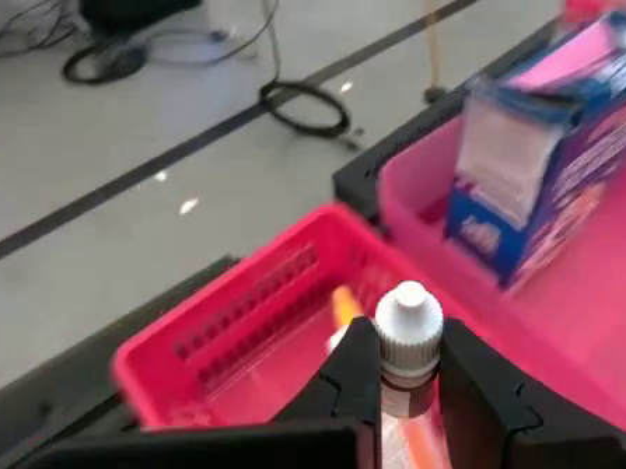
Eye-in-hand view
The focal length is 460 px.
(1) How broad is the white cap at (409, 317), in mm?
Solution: The white cap at (409, 317): about 13 mm.
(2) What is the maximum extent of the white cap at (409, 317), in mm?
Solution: Best guess, 20 mm.
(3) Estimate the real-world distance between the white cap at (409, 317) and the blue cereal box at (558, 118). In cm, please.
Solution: My estimate is 8.8 cm.
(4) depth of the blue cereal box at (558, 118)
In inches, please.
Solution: Roughly 5.4 in.
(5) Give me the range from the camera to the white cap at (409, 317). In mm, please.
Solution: The camera is 90 mm from the white cap at (409, 317).
